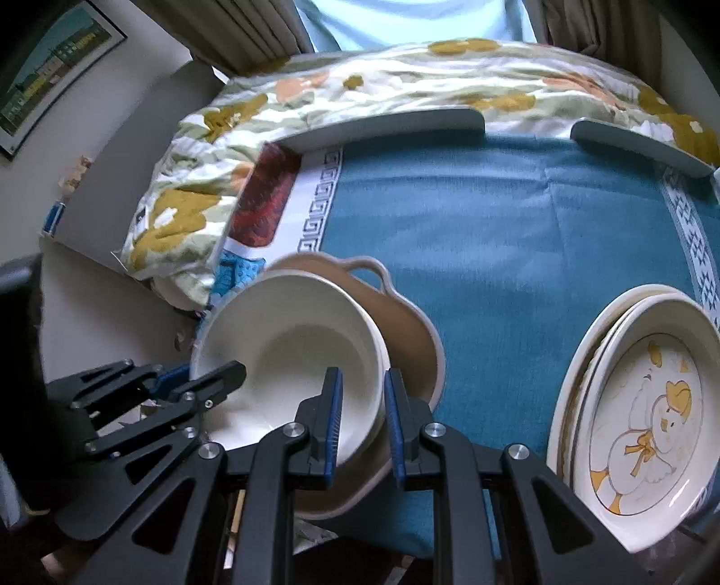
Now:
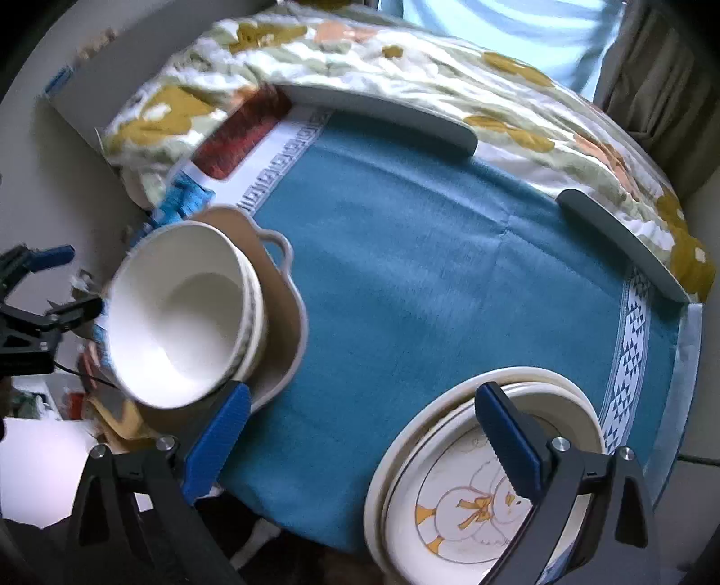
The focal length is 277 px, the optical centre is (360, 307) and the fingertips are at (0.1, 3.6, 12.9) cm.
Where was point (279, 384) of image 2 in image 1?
[428, 402]
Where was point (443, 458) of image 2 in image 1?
[598, 414]
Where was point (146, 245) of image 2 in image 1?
[220, 314]
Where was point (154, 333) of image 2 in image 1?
[254, 403]
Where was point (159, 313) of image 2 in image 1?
[252, 384]
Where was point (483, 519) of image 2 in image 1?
[649, 457]
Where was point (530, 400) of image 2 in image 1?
[648, 317]
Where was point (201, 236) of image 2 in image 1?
[282, 286]
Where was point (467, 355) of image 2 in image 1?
[576, 306]
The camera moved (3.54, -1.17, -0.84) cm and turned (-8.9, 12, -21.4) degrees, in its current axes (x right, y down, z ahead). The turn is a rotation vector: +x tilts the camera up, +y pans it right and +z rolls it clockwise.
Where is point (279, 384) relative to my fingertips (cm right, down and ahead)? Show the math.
Same point in image 1: (428, 402)
Lens distortion: too large to triangulate
Depth: about 14.0 cm
Right of the camera: about -4.4 cm
Down from the camera: about 4.2 cm
From the fingertips = (right, down, depth) - fingertips = (-4.4, 4.2, 14.0) - (0.1, 3.6, 12.9) = (-4.5, 0.6, 1.1) cm
Would the fingertips close on that exact spot? maybe
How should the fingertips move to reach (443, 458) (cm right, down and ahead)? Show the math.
Same point in image 1: (598, 414)
Lens distortion: too large to triangulate
Depth: about 15.3 cm
Right of the camera: about 5.4 cm
Down from the camera: about 9.8 cm
From the fingertips = (right, down, depth) - fingertips = (5.4, 9.8, 15.3) - (0.1, 3.6, 12.9) = (5.3, 6.2, 2.4) cm
Would the fingertips close on that exact spot? no
